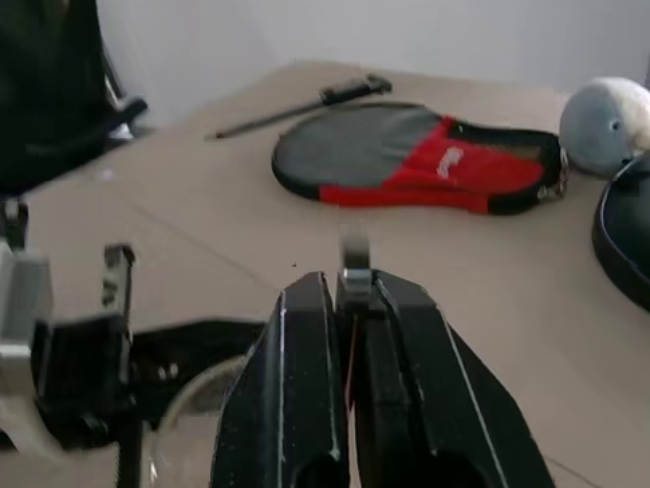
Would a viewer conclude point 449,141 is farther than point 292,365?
Yes

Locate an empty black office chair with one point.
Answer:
(16, 46)

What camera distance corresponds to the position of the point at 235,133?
654 millimetres

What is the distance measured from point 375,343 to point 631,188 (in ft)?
1.24

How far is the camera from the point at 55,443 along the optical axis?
204 millimetres

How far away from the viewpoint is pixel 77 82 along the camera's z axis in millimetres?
977

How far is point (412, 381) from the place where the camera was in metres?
0.07

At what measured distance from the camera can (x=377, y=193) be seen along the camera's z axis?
1.497ft

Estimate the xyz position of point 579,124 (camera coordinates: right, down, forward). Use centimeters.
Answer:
(19.8, -9.4, 42.4)

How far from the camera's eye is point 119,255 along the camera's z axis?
248 mm

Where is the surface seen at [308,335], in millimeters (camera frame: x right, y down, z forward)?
(-2, 12, 71)

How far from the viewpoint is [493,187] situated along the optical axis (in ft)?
1.38

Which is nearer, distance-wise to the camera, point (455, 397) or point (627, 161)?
point (455, 397)

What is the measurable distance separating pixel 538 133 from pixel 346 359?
0.45 m

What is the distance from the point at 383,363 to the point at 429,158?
425mm

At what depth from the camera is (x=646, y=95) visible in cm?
41.0

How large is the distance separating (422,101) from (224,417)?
0.61 meters

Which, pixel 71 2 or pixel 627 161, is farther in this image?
pixel 71 2
